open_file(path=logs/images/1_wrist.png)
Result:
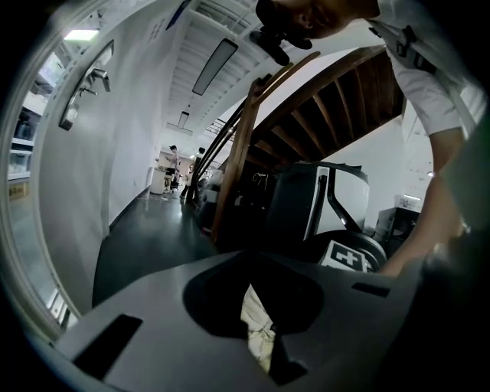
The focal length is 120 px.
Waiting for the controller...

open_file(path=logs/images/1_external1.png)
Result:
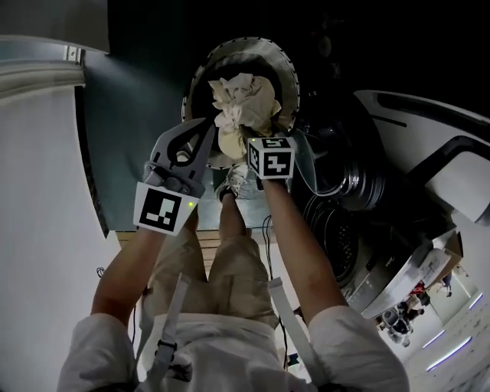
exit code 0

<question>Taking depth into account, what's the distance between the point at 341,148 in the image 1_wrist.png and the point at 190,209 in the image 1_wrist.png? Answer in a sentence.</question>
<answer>A string stretched from the point at 341,148 in the image 1_wrist.png to the point at 190,209 in the image 1_wrist.png would measure 3.17 m.</answer>
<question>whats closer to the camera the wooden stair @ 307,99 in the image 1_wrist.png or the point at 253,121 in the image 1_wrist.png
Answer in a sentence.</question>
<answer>In the comparison between the wooden stair @ 307,99 in the image 1_wrist.png and the point at 253,121 in the image 1_wrist.png, the closer to the camera is the wooden stair @ 307,99 in the image 1_wrist.png.</answer>
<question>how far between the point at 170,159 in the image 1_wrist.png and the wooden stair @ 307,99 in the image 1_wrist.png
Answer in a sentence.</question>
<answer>The direct distance between the point at 170,159 in the image 1_wrist.png and the wooden stair @ 307,99 in the image 1_wrist.png works out to 4.14 m.</answer>
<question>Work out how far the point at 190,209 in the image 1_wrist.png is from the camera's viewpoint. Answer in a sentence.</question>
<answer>Along the camera's viewing axis, the point at 190,209 in the image 1_wrist.png is 2.43 m out.</answer>
